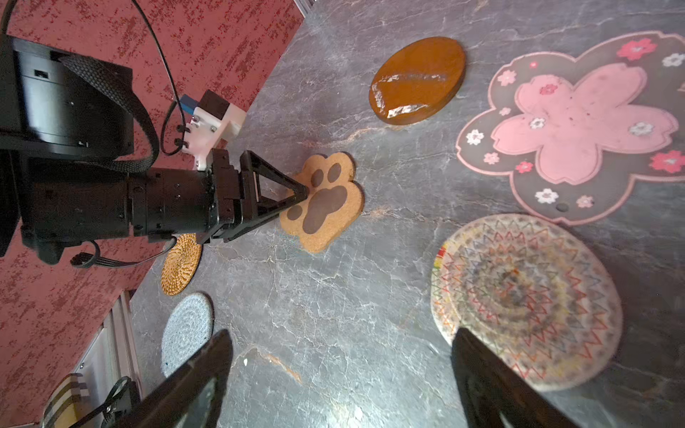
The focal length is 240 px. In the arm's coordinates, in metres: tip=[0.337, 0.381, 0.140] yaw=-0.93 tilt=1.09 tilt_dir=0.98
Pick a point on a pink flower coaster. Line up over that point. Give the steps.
Pink flower coaster: at (579, 130)
Where the gripper would land: (423, 349)
Offset right in the picture: about 0.143 m
Offset up in the picture: about 0.133 m
Picture right, in the arm's axes = (cos(yaw), sin(yaw)) = (cos(-0.93), sin(-0.93)) = (0.598, -0.802)
Picture up, in the arm's axes = (-sin(yaw), cos(yaw)) = (0.802, 0.598)
Move = offset right * picture right + offset up * picture up = 0.143 * (0.598, -0.802) + 0.133 * (0.802, 0.598) = (0.192, -0.035) m
Target = tip + move = (0.337, 0.381) + (0.192, -0.035) = (0.529, 0.346) m
Length of the move = sqrt(0.192^2 + (-0.035)^2) = 0.195 m
Lined up before the move (within 0.02 m)? 0.195 >= 0.02, so no
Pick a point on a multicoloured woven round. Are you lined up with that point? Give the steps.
Multicoloured woven round: at (522, 284)
Where the gripper would land: (423, 349)
Offset right in the picture: about 0.075 m
Offset up in the picture: about 0.035 m
Picture right, in the arm's axes = (cos(yaw), sin(yaw)) = (cos(-0.93), sin(-0.93)) = (0.598, -0.802)
Picture up, in the arm's axes = (-sin(yaw), cos(yaw)) = (0.802, 0.598)
Move = offset right * picture right + offset up * picture up = 0.075 * (0.598, -0.802) + 0.035 * (0.802, 0.598) = (0.073, -0.039) m
Target = tip + move = (0.337, 0.381) + (0.073, -0.039) = (0.410, 0.342) m
Length of the move = sqrt(0.073^2 + (-0.039)^2) = 0.083 m
Lined up (within 0.02 m)? 0.083 >= 0.02, so no
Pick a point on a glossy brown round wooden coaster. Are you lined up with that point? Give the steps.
Glossy brown round wooden coaster: at (417, 81)
Where the gripper would land: (423, 349)
Offset right in the picture: about 0.045 m (measured in the arm's xy plane; from this camera angle, the point appears left of the landing spot)
Offset up in the picture: about 0.249 m
Picture right, in the arm's axes = (cos(yaw), sin(yaw)) = (cos(-0.93), sin(-0.93)) = (0.598, -0.802)
Picture up, in the arm's axes = (-sin(yaw), cos(yaw)) = (0.802, 0.598)
Move = offset right * picture right + offset up * picture up = 0.045 * (0.598, -0.802) + 0.249 * (0.802, 0.598) = (0.227, 0.113) m
Target = tip + move = (0.337, 0.381) + (0.227, 0.113) = (0.564, 0.494) m
Length of the move = sqrt(0.227^2 + 0.113^2) = 0.254 m
Lined up (within 0.02 m)? 0.254 >= 0.02, so no
